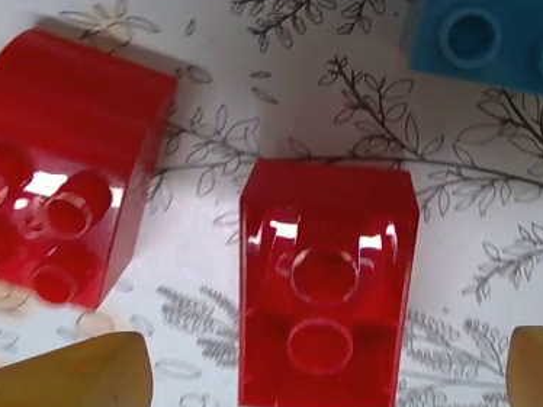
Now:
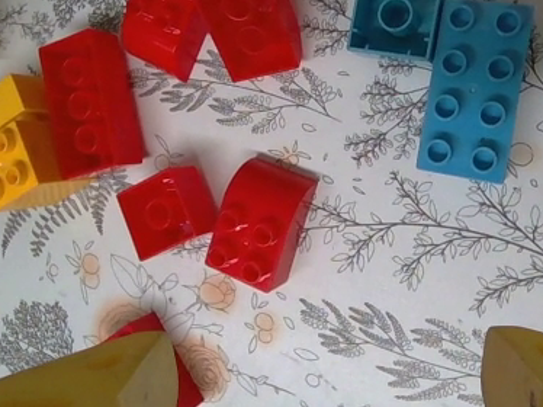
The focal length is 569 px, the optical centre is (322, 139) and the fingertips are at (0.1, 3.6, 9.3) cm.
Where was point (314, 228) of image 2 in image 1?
[176, 169]
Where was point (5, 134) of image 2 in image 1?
out of view
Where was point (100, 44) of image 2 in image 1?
out of view
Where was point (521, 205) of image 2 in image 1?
out of view
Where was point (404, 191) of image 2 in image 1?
[357, 97]
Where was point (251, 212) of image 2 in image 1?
[42, 158]
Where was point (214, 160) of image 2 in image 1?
out of view
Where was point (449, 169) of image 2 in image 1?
[485, 73]
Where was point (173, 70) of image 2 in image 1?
out of view
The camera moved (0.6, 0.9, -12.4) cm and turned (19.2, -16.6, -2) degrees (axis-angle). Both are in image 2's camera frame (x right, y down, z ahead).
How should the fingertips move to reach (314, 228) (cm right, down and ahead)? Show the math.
In image 1: (176, 169)
Lens distortion: small
With the camera's turn undone = (176, 169) rotated by (-19.2, 16.6, 2) degrees = (336, 366)
Shift in y = 366 − 228 = 138 px
Pixels from centre = 366 − 139 = 227 px
Depth = (focal length × move down − pixels from centre × move ahead) / shift = (569 × 0.9 − 227 × (-12.4)) / 138 = (512.1 − (-2814.8)) / 138 = 3326.9 / 138 = 24.1 cm
Right of the camera = (x − centre x) × depth / focal length = (314 − 322) × 24.1 / 569 = -0.3 cm
Down from the camera = (y − centre y) × depth / focal length = (228 − 139) × 24.1 / 569 = 3.8 cm
From the fingertips = (right, down, depth) − fingertips = (-0.3, 3.8, 24.1) − (0.1, 3.6, 9.3) = (-0.4, 0.2, 14.8) cm
Between the fingers? no
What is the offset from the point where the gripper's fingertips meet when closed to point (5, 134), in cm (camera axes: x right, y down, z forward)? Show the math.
In image 1: out of view, so can't triangulate
Depth ≈ 24.8 cm
Right of the camera ≈ -14.0 cm
Down from the camera ≈ -0.2 cm
From the fingertips = (right, down, depth) − fingertips = (-14.0, -0.2, 24.8) − (0.1, 3.6, 9.3) = (-14.1, -3.8, 15.5) cm
Between the fingers? no
